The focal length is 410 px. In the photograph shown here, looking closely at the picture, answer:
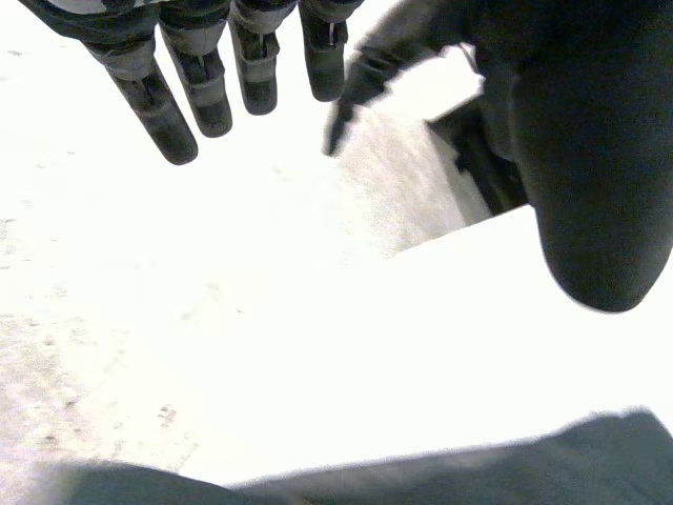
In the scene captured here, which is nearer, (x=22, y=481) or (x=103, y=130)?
(x=22, y=481)

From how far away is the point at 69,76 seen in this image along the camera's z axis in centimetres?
60.2

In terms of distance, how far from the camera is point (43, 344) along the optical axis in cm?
49.2

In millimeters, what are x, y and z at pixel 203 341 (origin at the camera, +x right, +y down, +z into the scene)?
(-211, 134, 648)

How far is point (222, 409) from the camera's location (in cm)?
63.5

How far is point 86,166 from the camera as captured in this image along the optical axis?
0.587 meters

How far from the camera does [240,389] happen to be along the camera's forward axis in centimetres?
66.9

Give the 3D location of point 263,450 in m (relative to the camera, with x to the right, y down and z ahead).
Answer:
(-0.094, 0.247, 0.520)

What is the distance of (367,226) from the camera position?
1.081m

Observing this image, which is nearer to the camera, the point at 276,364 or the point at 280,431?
the point at 280,431

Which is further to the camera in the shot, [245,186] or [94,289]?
[245,186]

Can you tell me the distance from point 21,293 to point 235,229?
13.40 inches

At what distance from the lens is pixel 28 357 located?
0.478 m

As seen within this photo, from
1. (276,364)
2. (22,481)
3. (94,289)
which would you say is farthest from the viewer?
(276,364)

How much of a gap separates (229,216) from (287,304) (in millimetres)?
201

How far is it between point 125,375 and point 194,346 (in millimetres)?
107

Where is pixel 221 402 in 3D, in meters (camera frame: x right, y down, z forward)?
(-0.180, 0.228, 0.639)

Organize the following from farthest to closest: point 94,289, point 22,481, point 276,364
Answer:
point 276,364
point 94,289
point 22,481

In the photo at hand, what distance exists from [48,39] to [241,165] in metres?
0.344

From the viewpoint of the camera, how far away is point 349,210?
104.2 centimetres

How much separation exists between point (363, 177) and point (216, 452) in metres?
0.790

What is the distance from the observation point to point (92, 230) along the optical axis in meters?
0.569

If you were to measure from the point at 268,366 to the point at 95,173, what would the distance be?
40.6 centimetres
